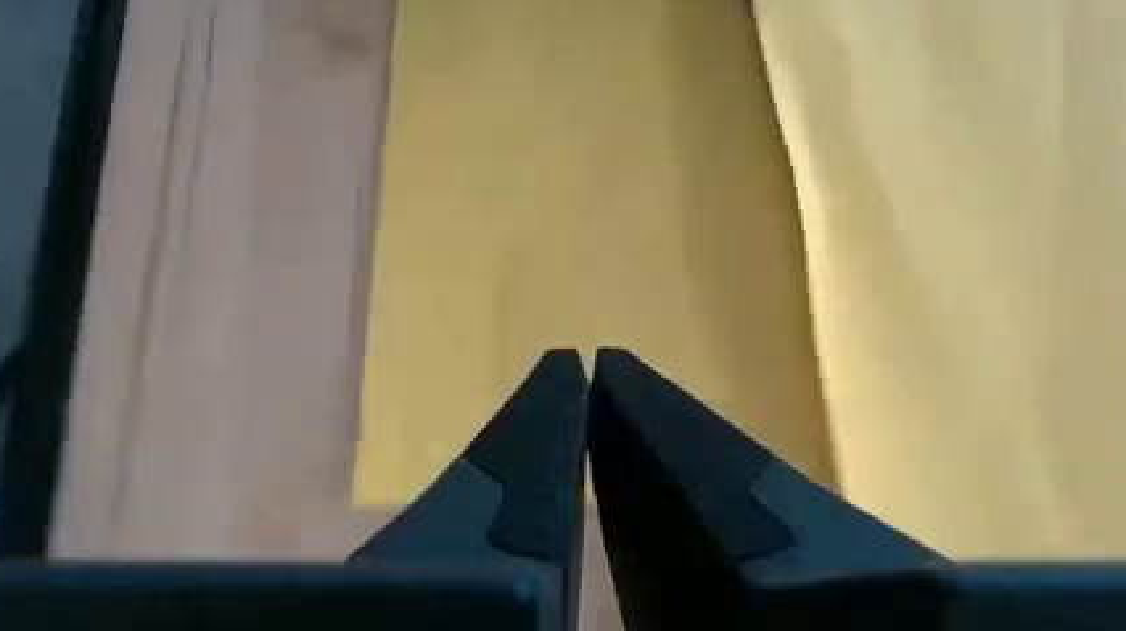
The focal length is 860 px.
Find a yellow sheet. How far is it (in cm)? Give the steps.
Location: (585, 223)
Opposite edges: (388, 134), (770, 113)
Size in the image = sqrt((770 - 388)^2 + (134 - 113)^2) = 383 px
Actual size: about 11.3 cm
Depth = focal length * actual size / size in the image = 860 * 11.3 / 383 = 25.4 cm
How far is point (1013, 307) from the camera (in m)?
0.20
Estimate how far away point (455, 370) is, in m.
0.23
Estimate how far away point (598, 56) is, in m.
0.26
